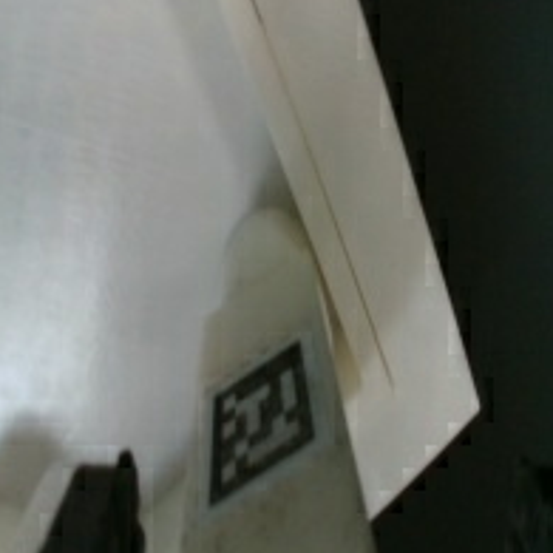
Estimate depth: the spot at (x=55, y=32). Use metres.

Depth: 0.125 metres.

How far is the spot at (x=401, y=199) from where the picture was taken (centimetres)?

Depth: 11.7 centimetres.

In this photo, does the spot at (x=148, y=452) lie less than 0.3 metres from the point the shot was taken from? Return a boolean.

True

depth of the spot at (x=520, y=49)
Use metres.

Looks like 0.135 metres.

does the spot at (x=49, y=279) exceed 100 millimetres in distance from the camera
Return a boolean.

True

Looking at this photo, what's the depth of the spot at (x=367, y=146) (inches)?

4.4 inches, roughly.

